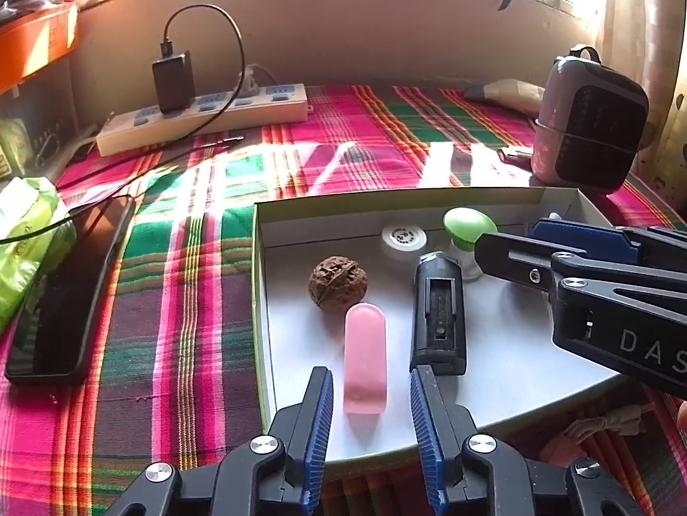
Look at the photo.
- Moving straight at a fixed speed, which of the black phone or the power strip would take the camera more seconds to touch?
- the power strip
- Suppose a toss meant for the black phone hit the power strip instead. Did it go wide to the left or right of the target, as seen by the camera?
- right
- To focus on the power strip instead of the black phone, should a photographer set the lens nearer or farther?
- farther
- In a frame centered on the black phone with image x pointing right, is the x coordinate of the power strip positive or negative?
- positive
